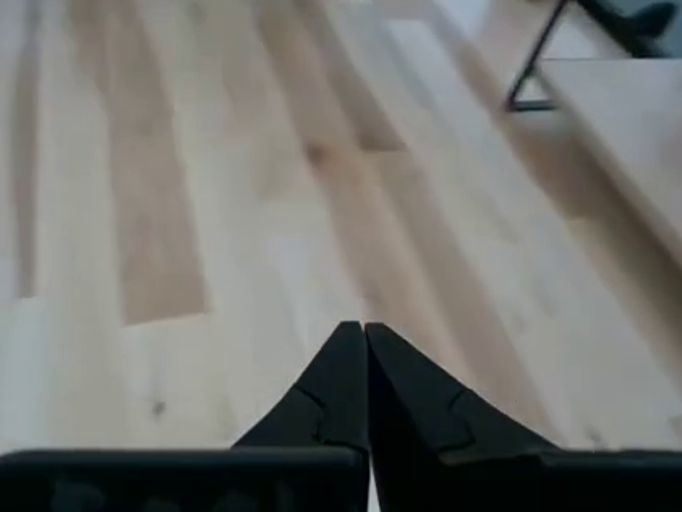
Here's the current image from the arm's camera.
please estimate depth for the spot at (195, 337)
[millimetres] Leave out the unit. 279
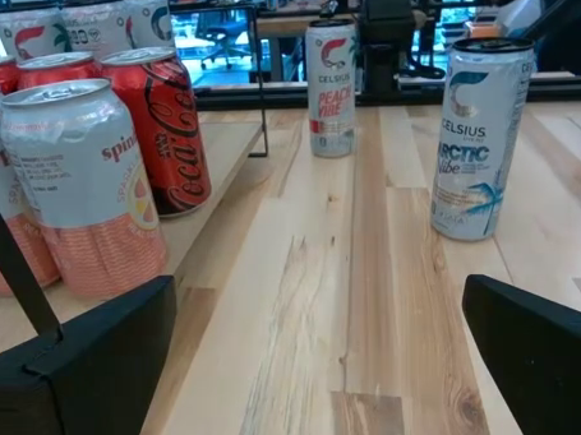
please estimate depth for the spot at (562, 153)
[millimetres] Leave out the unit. 520
